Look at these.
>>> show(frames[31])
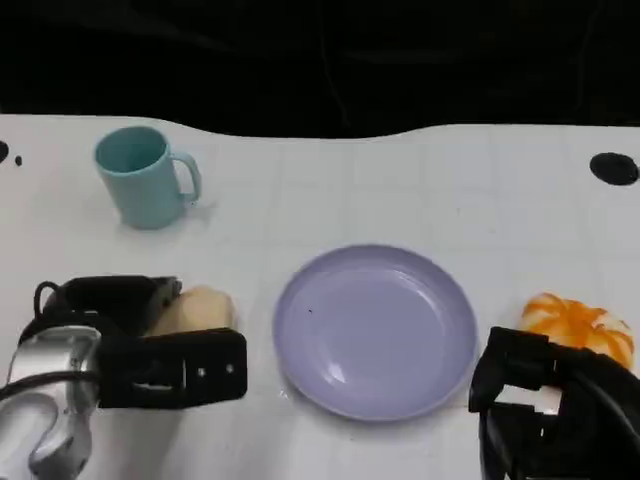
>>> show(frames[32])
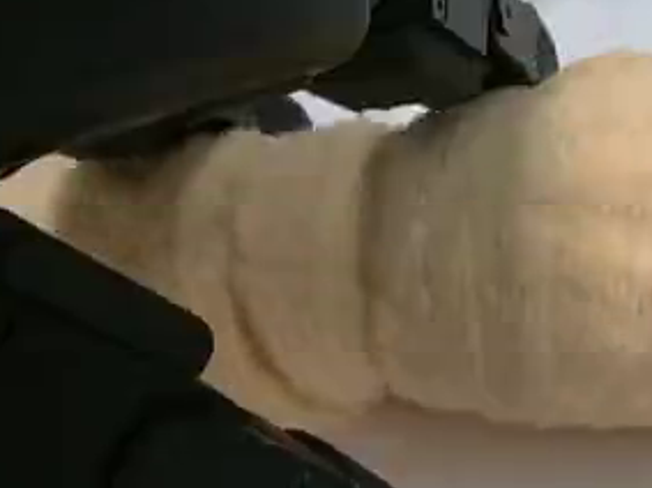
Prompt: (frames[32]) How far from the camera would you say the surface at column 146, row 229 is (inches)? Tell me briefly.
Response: Approximately 5.6in.

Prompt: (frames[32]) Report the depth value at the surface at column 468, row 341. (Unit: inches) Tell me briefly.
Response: Estimated at 5.4in.

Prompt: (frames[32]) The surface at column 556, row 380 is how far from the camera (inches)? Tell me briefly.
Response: Looks like 5.3in.

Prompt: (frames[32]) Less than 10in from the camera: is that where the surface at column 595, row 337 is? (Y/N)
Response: Y

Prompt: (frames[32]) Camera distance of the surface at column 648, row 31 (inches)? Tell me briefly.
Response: Around 9.4in.

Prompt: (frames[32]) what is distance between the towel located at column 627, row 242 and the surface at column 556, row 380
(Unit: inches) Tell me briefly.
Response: Around 0.9in.

